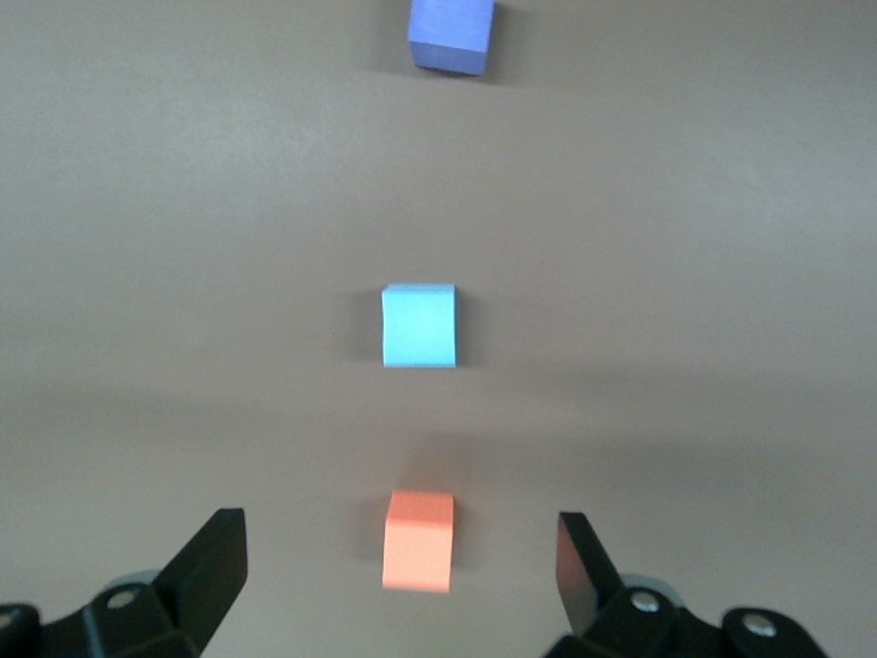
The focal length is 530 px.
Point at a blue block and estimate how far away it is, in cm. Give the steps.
Location: (418, 325)
Edge pixels: (381, 326), (456, 326)
Size in the image = 456 - 381 = 75 px
Real size ≈ 6.2 cm
Distance from the camera = focal length * real size / size in the image = 530 * 6.2 / 75 = 43.8 cm
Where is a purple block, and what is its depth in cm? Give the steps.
Location: (450, 33)
Edge pixels: (409, 31), (489, 38)
Size in the image = sqrt((489 - 409)^2 + (38 - 31)^2) = 80 px
Real size ≈ 6.0 cm
Distance from the camera = focal length * real size / size in the image = 530 * 6.0 / 80 = 39.8 cm
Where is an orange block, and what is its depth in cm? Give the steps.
Location: (420, 542)
Edge pixels: (414, 589), (422, 491)
Size in the image = sqrt((422 - 414)^2 + (589 - 491)^2) = 98 px
Real size ≈ 8.8 cm
Distance from the camera = focal length * real size / size in the image = 530 * 8.8 / 98 = 47.6 cm
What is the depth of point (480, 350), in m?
0.49
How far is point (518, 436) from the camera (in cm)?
50.9
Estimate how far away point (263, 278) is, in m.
0.48
